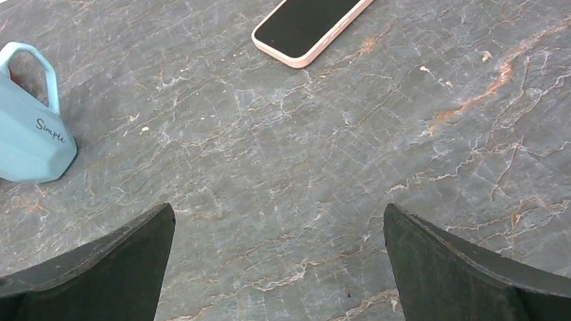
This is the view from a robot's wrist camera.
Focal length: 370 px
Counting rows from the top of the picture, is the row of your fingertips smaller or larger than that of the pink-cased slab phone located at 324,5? Larger
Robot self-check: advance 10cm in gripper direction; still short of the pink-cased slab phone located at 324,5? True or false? True
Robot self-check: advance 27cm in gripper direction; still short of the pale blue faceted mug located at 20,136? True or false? False
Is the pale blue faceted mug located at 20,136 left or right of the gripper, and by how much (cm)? 22.4cm left
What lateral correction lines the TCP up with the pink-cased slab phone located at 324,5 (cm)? 4.4cm right
